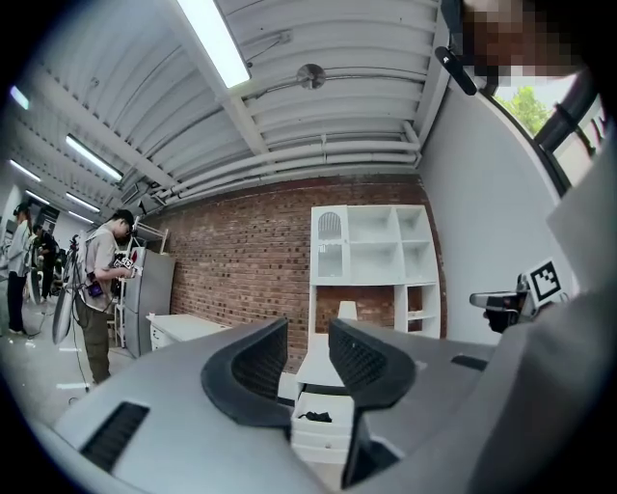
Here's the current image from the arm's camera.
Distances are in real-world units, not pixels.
the spot at (358,123) distance from the spot at (222,230): 2.15 m.
spatial distance the spot at (349,129) to the spot at (299,220): 1.24 m.
the spot at (212,272) camera distance: 1.65 m.
nearer the camera, the spot at (222,230) or the spot at (349,129): The spot at (349,129).
the spot at (265,167) distance to camera: 1.56 m.
the spot at (265,167) ↔ the spot at (212,272) distance: 1.45 m.
